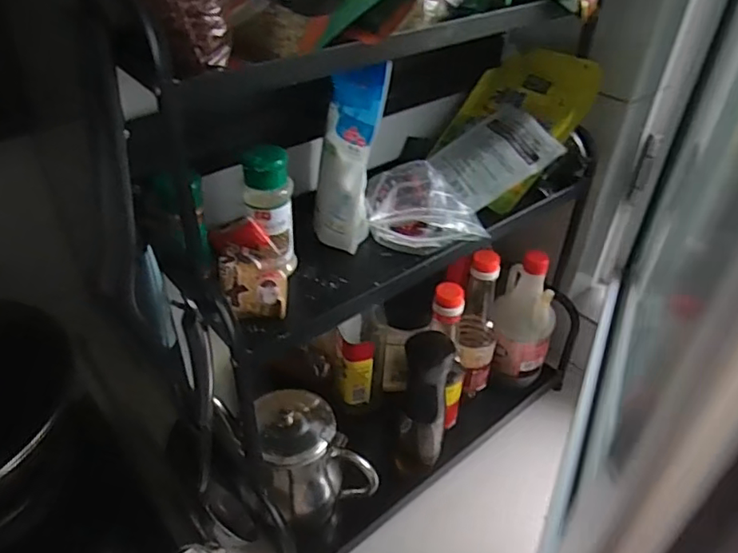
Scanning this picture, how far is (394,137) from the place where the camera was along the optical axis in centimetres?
70.6

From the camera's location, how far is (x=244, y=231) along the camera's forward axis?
0.530 meters

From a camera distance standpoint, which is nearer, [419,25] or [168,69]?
[168,69]

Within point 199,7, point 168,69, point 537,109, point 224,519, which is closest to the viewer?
point 168,69

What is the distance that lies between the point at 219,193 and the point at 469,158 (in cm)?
28.1

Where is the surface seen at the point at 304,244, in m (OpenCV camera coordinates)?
(-0.068, -0.034, 0.599)

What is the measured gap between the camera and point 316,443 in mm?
607

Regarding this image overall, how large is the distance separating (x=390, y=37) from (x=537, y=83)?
0.937ft

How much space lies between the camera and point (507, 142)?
25.09 inches

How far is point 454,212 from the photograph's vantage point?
0.595 m

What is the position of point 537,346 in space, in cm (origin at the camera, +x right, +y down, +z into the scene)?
(22.7, 9.4, 77.0)

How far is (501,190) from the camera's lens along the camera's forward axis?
0.614 m

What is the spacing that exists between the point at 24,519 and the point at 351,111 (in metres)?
0.625

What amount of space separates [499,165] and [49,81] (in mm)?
616

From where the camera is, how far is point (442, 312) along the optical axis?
0.659 metres

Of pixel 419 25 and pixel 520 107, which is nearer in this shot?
pixel 419 25

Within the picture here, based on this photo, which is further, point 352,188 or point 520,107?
point 520,107

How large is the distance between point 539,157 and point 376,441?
443 mm

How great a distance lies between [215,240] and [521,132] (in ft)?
1.159

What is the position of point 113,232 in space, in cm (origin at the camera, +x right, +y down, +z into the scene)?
(-22.2, -3.8, 49.3)

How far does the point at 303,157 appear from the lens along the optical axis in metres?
0.636

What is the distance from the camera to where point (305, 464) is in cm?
62.1

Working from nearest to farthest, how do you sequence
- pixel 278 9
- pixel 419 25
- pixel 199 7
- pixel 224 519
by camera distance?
pixel 199 7
pixel 278 9
pixel 419 25
pixel 224 519
